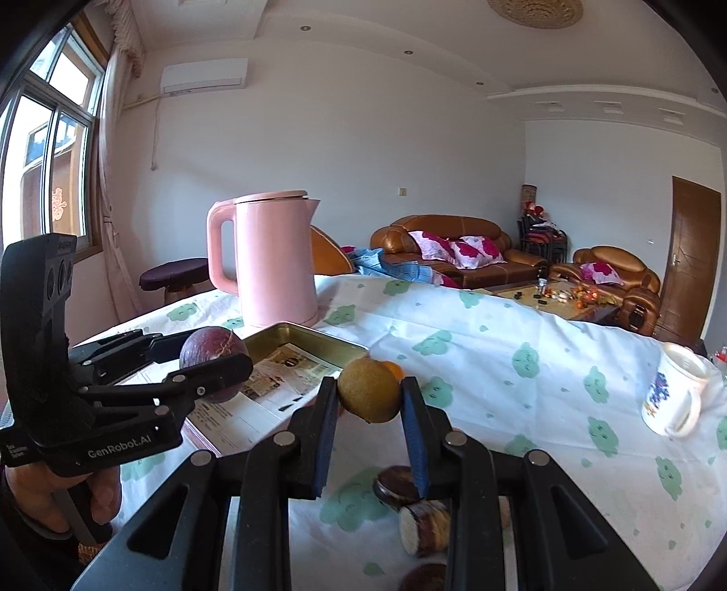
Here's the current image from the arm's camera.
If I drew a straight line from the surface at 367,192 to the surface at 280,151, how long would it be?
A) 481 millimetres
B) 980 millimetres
B) 980 millimetres
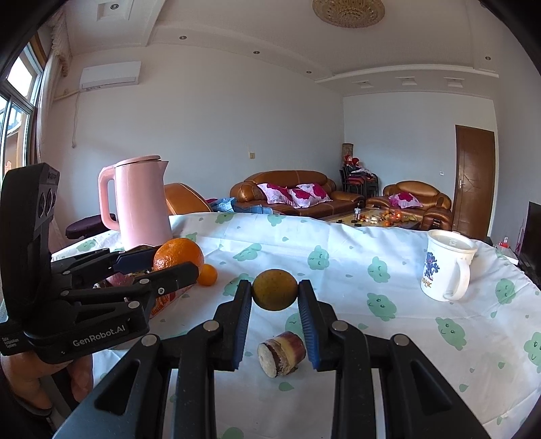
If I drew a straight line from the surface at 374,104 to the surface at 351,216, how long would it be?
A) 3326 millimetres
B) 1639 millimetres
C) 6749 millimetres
A) 3326 millimetres
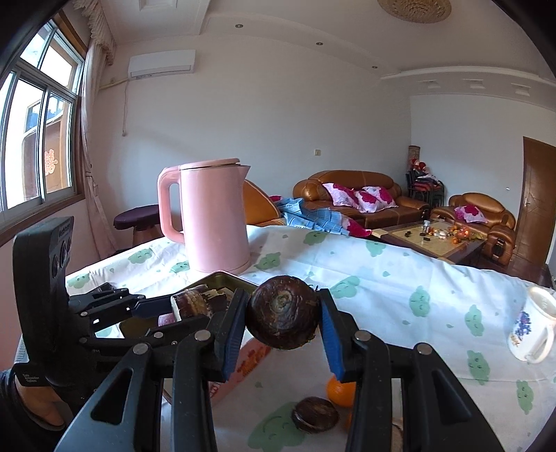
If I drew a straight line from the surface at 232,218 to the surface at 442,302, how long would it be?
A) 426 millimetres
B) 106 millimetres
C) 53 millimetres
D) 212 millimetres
A) 426 millimetres
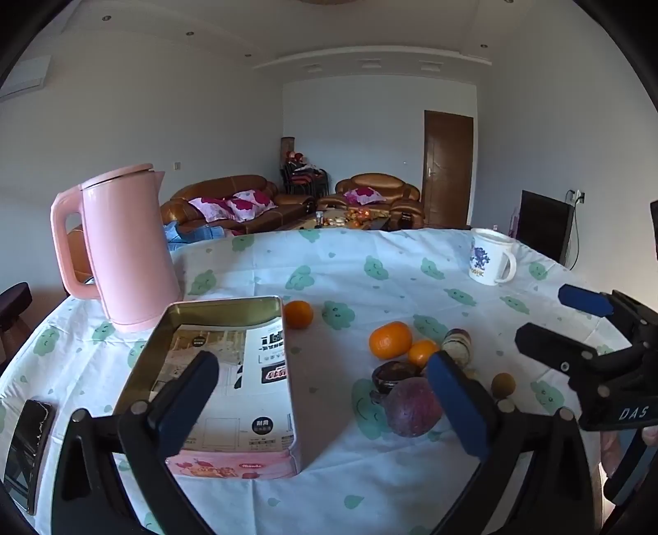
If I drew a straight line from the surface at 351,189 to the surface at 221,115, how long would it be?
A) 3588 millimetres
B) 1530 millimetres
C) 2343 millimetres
C) 2343 millimetres
